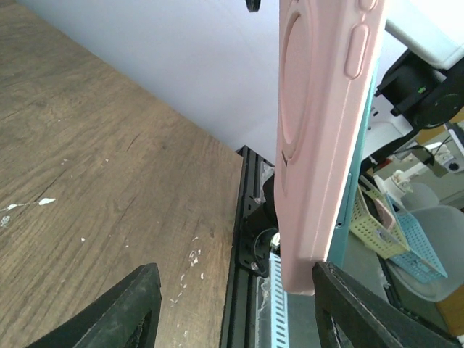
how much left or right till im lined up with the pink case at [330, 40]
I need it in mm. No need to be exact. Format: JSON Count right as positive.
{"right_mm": 26}
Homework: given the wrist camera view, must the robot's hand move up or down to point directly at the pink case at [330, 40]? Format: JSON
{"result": "up"}
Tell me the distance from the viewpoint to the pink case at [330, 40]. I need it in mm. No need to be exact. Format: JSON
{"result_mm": 78}
